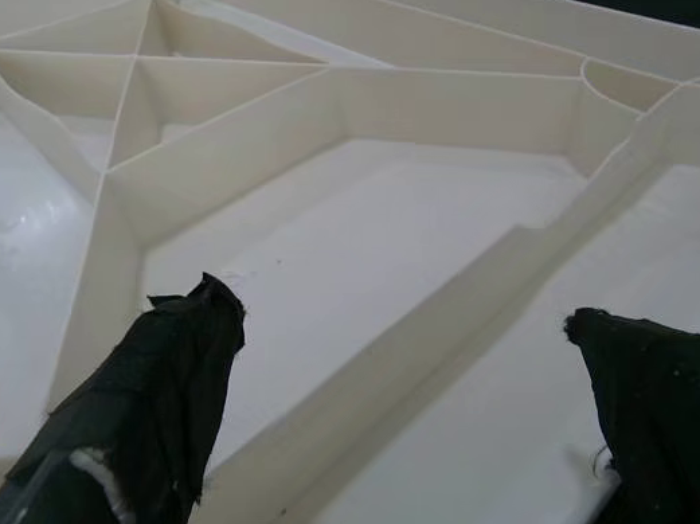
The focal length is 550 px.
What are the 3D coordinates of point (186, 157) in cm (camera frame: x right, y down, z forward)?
(-5.8, -3.6, 19.2)

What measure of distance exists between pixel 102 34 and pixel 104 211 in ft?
0.55

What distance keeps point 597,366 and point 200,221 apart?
14.9 centimetres

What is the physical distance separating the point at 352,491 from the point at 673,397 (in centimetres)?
7.4

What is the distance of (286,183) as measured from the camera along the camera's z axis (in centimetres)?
21.2

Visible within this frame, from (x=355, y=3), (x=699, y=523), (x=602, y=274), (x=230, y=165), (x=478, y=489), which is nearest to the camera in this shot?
(x=699, y=523)

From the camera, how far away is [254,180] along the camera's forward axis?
0.690 ft

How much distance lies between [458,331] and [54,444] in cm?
10.4

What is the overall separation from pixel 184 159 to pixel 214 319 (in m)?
0.12

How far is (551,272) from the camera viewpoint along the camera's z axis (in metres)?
0.16

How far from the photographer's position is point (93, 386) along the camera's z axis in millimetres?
66

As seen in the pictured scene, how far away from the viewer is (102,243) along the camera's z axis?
17.1 cm

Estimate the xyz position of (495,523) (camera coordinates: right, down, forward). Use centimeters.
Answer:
(3.0, 5.4, 11.1)

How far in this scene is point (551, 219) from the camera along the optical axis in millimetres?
159

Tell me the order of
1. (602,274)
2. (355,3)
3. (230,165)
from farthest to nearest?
(355,3) → (230,165) → (602,274)

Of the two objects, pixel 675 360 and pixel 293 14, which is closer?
pixel 675 360

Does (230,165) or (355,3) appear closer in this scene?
(230,165)

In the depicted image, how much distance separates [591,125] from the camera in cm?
19.7

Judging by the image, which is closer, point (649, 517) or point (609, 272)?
point (649, 517)

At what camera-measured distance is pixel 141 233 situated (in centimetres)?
19.0

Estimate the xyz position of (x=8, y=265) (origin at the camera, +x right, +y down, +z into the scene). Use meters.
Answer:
(-0.115, 0.001, 0.188)

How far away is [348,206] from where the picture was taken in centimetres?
20.1

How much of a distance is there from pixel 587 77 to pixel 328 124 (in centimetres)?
10.7
